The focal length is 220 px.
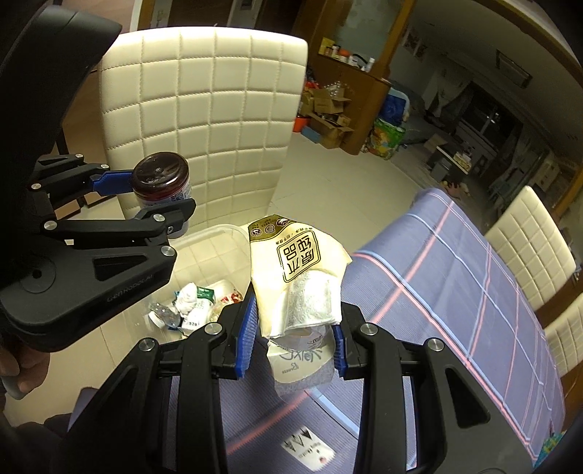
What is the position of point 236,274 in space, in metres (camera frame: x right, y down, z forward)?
(-0.125, 0.094, 0.503)

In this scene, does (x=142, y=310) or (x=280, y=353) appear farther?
(x=142, y=310)

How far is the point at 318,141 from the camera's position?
211.3cm

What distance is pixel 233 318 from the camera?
84mm

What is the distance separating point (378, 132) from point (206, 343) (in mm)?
2626

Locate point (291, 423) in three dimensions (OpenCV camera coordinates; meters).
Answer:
(0.000, 0.147, 0.129)

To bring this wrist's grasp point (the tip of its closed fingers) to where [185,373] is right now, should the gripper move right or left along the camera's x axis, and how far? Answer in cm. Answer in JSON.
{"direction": "left", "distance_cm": 3.3}

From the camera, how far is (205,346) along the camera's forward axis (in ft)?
0.214

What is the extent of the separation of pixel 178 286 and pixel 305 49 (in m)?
0.587

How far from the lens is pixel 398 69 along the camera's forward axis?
2.912 m

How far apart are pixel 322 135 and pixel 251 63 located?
1915mm

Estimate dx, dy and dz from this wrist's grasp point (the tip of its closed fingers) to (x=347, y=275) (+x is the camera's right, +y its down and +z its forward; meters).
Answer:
(0.062, 0.010, 0.115)

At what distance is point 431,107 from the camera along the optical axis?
13.584ft

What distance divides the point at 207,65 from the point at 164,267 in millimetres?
353

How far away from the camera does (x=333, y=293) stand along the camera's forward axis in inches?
3.50

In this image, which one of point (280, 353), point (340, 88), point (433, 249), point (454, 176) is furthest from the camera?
point (454, 176)

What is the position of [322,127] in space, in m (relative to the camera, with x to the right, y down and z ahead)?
(0.310, -1.043, 2.026)

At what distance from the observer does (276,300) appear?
0.334 ft

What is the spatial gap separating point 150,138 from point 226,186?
0.218 meters

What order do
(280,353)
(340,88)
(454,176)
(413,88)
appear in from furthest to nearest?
(413,88) → (454,176) → (340,88) → (280,353)

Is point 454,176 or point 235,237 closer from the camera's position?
point 235,237

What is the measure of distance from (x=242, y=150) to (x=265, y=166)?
8.0cm

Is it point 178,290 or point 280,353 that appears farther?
point 178,290

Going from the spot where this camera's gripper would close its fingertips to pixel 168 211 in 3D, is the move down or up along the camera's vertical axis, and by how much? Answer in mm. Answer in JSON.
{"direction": "up", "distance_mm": 51}

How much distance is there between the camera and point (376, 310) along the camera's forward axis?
0.218 m

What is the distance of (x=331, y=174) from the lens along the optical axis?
5.927 ft

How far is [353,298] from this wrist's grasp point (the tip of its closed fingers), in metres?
0.116
